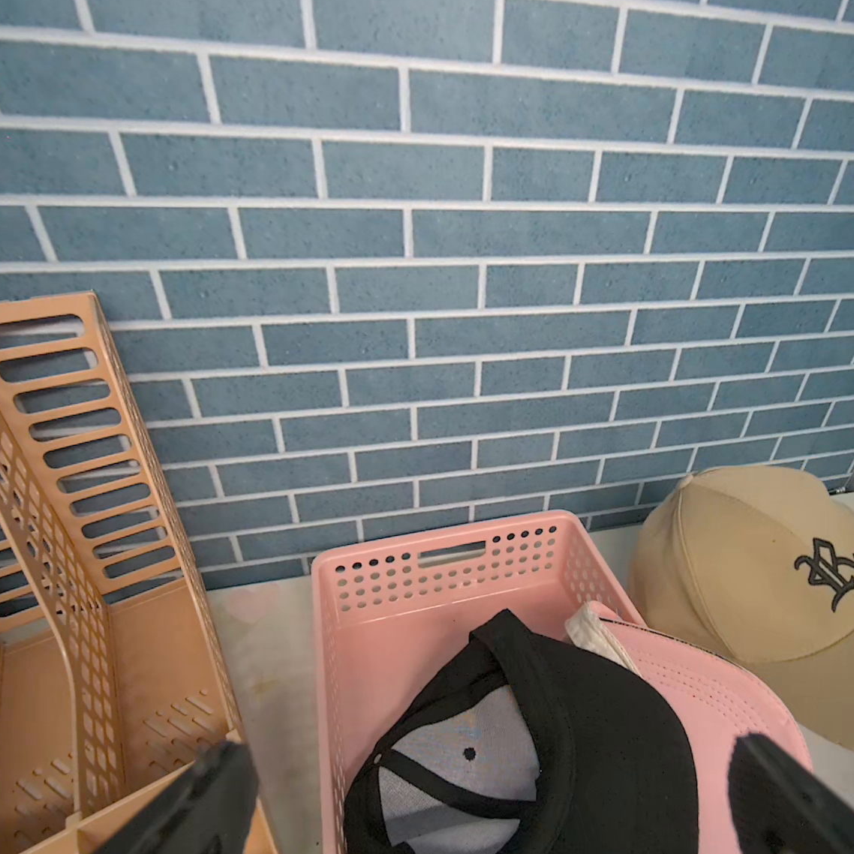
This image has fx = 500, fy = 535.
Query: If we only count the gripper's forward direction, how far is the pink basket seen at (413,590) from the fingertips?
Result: About 32.1 centimeters.
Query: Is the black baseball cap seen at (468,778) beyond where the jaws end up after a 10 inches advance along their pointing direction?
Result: nope
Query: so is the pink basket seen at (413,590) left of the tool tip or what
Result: yep
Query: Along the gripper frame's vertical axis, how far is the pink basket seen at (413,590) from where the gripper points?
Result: The TCP, moving up or down in gripper coordinates to center on the pink basket seen at (413,590), needs to go 24.0 centimeters down.
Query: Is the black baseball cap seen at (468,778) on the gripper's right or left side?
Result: Going by the photo, left.
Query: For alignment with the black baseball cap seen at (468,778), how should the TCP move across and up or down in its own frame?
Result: Move the gripper 1.5 centimeters left and 26.4 centimeters down.
